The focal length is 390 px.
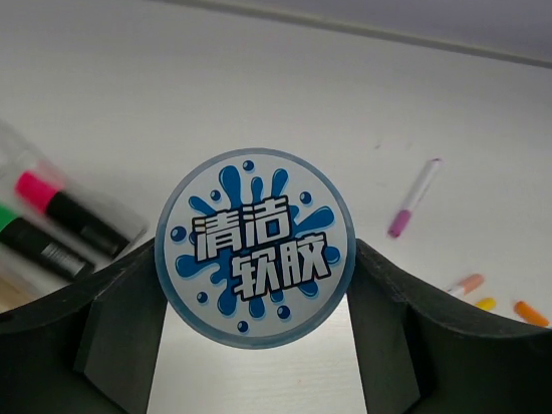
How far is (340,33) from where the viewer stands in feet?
1.795

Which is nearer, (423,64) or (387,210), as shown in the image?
(387,210)

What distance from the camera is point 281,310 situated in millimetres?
117

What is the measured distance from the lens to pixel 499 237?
440mm

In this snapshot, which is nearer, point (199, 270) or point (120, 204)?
point (199, 270)

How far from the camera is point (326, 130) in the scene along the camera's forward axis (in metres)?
0.453

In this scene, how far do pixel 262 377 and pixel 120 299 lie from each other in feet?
0.807

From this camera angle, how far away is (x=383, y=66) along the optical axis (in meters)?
0.535

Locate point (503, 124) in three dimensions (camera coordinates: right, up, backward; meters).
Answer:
(0.314, 0.114, -0.538)

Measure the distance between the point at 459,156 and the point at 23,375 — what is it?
0.510m

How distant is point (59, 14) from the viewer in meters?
0.442

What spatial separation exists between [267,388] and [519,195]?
15.10 inches

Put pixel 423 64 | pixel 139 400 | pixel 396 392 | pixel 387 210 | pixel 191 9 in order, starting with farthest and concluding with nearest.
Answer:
pixel 423 64 > pixel 191 9 > pixel 387 210 > pixel 139 400 > pixel 396 392

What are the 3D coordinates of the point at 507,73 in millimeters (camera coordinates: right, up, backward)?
(359, 207, -603)

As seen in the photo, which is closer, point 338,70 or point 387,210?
point 387,210

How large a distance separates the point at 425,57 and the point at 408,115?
13.1cm

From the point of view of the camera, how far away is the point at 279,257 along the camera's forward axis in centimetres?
12.1

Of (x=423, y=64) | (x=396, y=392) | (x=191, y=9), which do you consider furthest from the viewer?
(x=423, y=64)

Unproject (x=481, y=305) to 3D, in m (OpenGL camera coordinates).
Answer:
(0.202, -0.097, -0.385)

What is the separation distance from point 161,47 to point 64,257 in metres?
0.272

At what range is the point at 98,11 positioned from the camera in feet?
1.502

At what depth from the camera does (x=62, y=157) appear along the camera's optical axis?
36.1cm

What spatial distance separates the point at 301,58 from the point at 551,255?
1.241 feet
